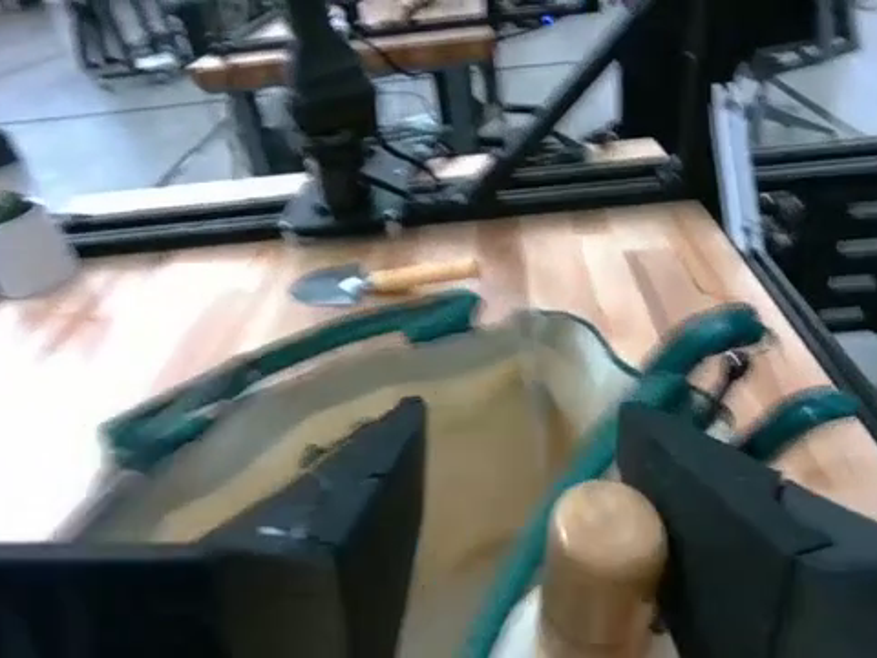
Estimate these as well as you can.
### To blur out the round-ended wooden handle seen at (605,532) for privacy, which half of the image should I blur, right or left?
right

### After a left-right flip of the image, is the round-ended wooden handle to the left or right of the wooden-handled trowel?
left

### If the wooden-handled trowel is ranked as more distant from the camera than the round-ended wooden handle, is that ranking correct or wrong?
correct

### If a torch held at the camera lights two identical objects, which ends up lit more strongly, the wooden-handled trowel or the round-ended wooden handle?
the round-ended wooden handle

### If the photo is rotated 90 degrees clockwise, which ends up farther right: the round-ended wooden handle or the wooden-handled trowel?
the wooden-handled trowel

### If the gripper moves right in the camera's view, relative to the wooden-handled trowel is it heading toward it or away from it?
away from it

